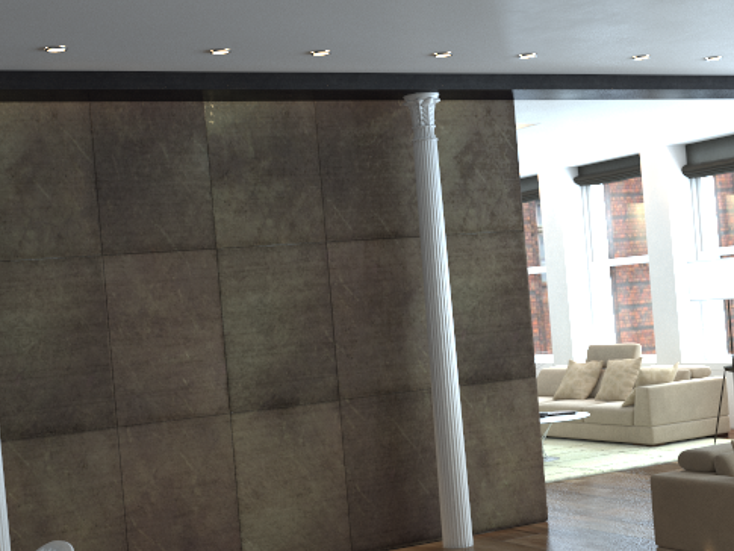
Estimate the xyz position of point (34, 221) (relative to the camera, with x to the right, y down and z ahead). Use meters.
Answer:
(-1.89, -0.30, 7.59)

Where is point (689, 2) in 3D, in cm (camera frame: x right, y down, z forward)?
(164, -139, 695)

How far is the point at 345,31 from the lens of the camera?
22.6 feet

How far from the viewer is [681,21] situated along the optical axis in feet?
24.5

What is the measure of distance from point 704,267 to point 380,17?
6440 mm

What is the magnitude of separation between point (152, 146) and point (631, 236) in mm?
8669

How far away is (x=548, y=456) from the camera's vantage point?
1250cm

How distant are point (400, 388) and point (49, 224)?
98.9 inches

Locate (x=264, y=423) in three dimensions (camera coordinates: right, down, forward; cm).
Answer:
(-63, 91, 821)

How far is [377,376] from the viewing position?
8623 mm

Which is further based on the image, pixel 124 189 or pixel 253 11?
pixel 124 189

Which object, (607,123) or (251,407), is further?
(607,123)

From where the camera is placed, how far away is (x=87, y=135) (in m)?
7.77

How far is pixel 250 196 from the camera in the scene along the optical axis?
27.1 feet

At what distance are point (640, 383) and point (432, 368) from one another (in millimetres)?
4779

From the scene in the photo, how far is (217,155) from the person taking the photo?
322 inches

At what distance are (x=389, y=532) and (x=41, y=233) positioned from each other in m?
2.92

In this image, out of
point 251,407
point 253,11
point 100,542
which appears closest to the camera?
point 253,11

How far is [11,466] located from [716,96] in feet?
18.7

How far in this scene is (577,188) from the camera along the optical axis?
1612cm

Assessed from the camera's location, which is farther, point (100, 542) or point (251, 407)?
point (251, 407)

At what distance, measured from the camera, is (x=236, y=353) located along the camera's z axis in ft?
26.7

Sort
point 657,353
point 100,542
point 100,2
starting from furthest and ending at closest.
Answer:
point 657,353
point 100,542
point 100,2
